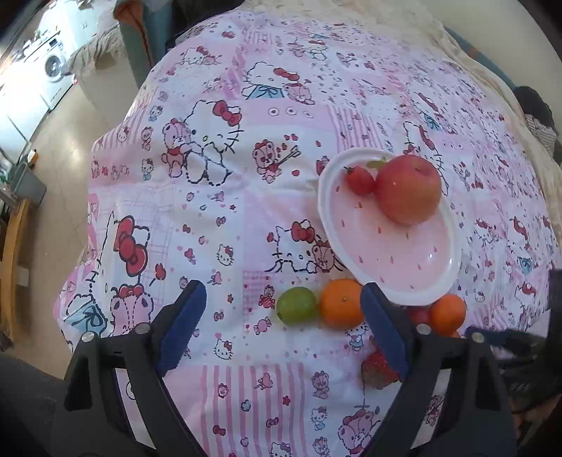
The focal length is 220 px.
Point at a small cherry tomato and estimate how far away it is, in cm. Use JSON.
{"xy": [360, 181], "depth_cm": 22.8}
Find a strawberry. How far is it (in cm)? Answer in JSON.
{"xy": [378, 371], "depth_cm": 13.7}
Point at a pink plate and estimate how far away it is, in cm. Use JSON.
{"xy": [404, 267], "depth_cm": 21.0}
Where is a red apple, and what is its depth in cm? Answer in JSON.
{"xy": [409, 190], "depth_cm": 18.9}
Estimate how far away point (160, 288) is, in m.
0.16
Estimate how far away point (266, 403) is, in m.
0.12
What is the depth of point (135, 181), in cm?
19.7
